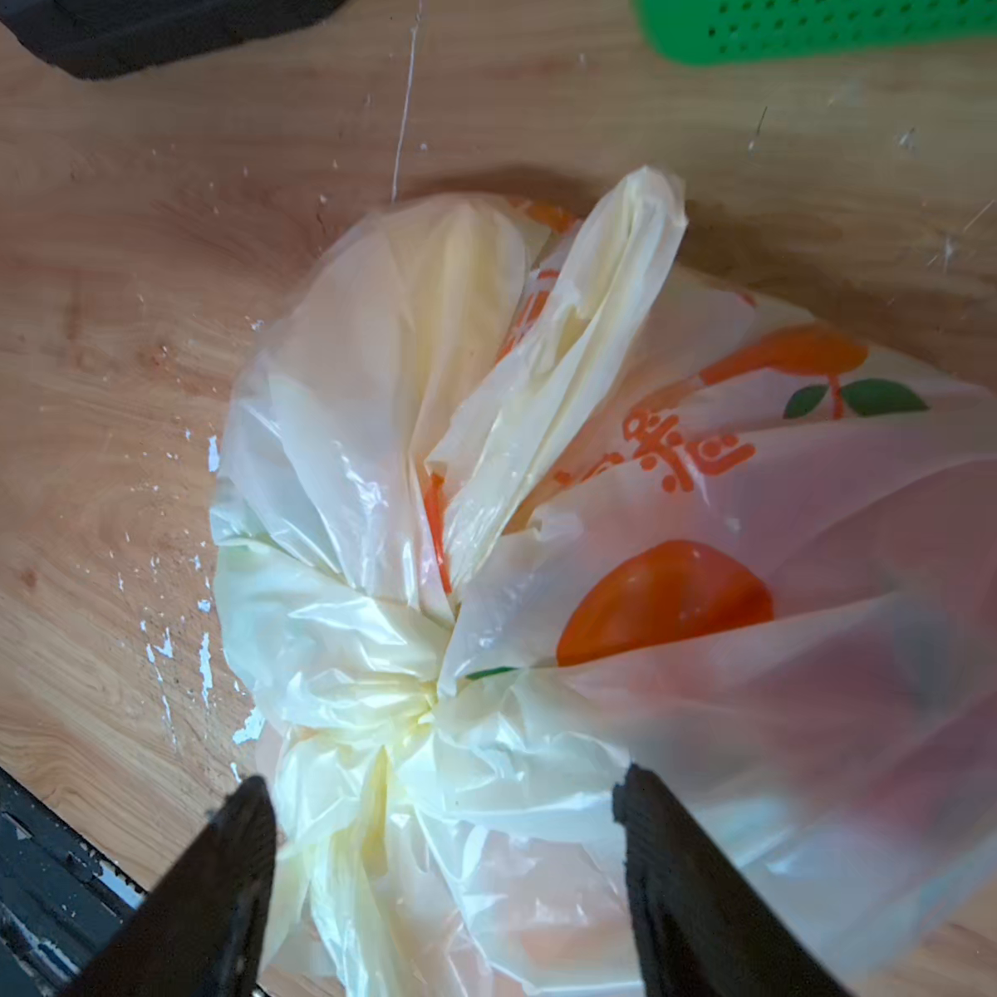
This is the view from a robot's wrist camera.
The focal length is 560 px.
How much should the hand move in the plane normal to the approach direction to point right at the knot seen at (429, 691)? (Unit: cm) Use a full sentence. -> The alignment correction needed for the knot seen at (429, 691) in the gripper's frame is 0.5 centimetres left and 3.4 centimetres down.
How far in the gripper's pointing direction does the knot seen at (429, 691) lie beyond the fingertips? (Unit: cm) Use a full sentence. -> Only counting the approach direction, the knot seen at (429, 691) is forward of the fingertip plane by 5.6 centimetres.
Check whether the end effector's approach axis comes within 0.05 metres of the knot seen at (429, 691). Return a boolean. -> True
